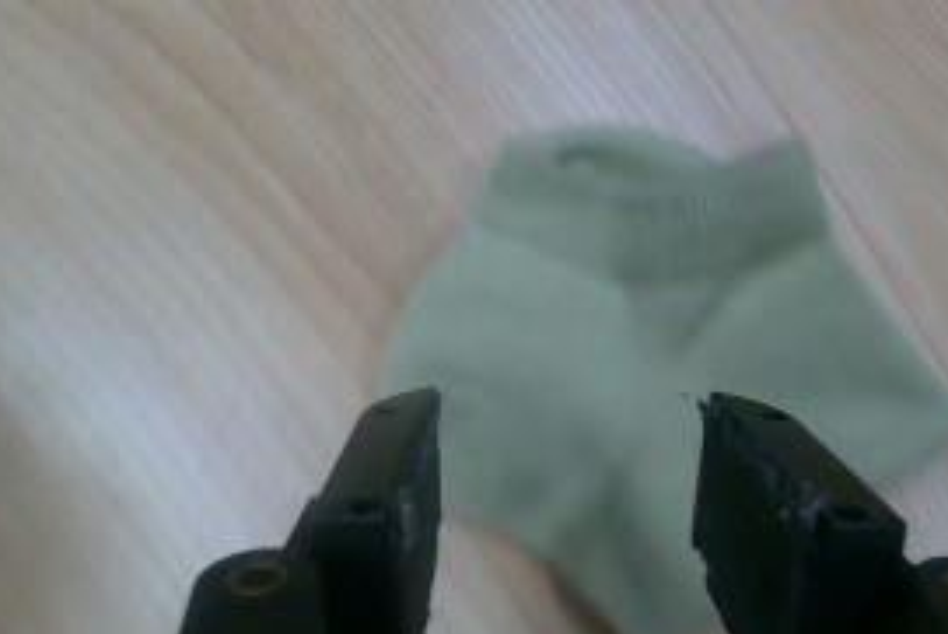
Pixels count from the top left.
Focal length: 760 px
the ribbed cuff z-depth - 15.0 centimetres
the ribbed cuff end-to-end length - 6.8 centimetres
depth to the pale green sock - 15.2 centimetres
direct distance the pale green sock at x=641, y=285–the ribbed cuff at x=617, y=197 - 1.8 centimetres
